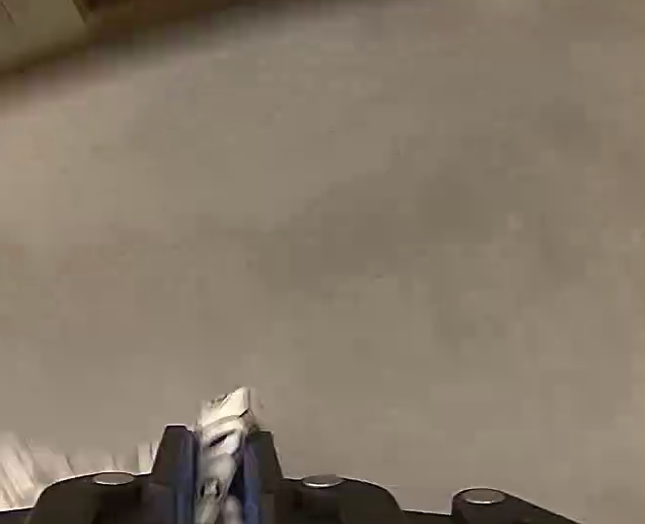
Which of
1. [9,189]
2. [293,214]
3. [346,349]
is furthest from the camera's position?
[9,189]

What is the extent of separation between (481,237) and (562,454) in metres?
0.09

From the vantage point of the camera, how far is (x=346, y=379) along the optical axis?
0.23 m

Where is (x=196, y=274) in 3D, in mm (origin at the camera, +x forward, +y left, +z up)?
(286, 50, -5)

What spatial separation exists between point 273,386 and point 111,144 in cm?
21.2

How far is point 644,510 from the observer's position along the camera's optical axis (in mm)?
171

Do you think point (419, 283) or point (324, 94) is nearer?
point (419, 283)

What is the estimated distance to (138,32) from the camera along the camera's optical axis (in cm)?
151.5

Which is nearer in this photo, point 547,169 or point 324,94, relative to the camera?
point 547,169

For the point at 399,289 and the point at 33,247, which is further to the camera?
the point at 33,247

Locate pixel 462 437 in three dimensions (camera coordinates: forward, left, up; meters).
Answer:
(0.203, -0.041, -0.050)

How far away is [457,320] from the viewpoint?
23.5 centimetres

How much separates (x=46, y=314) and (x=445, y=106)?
19.9cm

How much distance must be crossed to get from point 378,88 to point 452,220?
10.9cm

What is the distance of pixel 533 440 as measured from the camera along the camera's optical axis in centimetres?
19.6

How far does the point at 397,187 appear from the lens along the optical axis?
11.48 inches

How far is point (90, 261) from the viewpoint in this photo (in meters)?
0.31

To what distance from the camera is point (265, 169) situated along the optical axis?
0.33 meters

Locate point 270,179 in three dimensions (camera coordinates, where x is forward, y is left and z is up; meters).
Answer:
(0.319, 0.023, 0.036)

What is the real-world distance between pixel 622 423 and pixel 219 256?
0.17m

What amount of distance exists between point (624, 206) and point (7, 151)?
0.36 meters

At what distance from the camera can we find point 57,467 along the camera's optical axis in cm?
22.8

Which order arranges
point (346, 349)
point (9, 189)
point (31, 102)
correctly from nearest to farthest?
point (346, 349), point (9, 189), point (31, 102)
